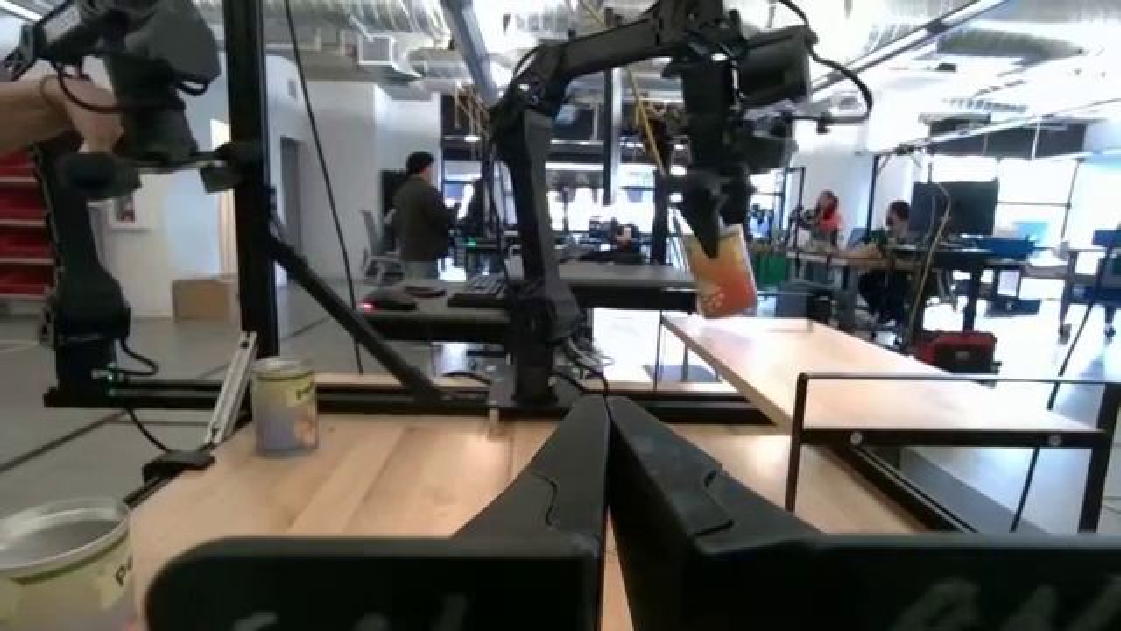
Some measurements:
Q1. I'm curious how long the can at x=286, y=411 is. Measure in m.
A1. Approximately 0.102 meters.

